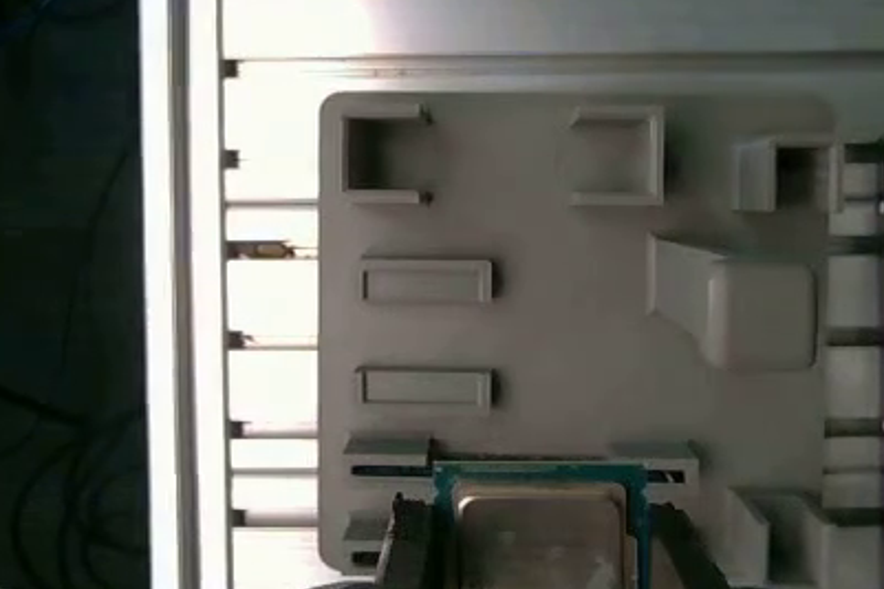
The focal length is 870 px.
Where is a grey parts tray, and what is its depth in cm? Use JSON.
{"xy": [561, 274], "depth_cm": 37.3}
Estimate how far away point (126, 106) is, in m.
1.229
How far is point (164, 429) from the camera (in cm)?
38.4
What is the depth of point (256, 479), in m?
0.388
